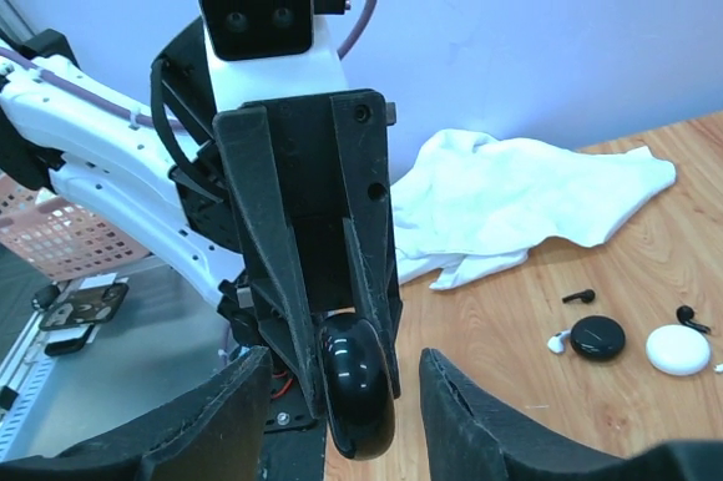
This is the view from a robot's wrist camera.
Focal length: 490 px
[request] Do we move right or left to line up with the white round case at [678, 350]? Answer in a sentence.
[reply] In the photo, the white round case at [678, 350] is found to the right of the gripper.
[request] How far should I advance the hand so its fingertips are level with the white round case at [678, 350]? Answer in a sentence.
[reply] Along the gripper's pointing direction, the white round case at [678, 350] lies ahead of the fingertips by 156mm.
